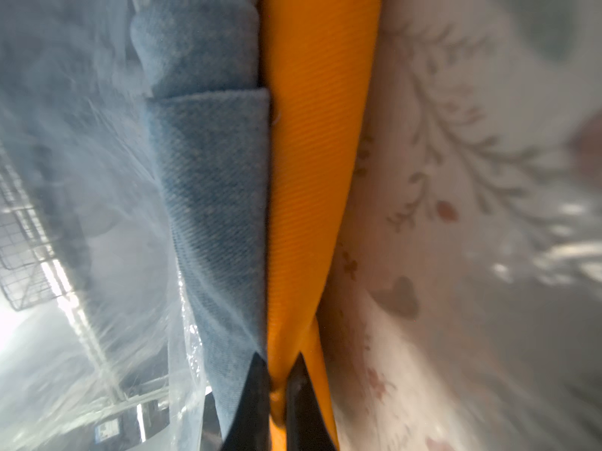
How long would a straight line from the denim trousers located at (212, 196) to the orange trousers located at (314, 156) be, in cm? 3.0 cm
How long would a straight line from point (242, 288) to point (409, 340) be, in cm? 5.5 cm
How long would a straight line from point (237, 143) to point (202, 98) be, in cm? 1.3 cm
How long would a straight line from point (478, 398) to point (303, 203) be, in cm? 6.2 cm
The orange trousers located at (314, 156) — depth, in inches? 2.7 in
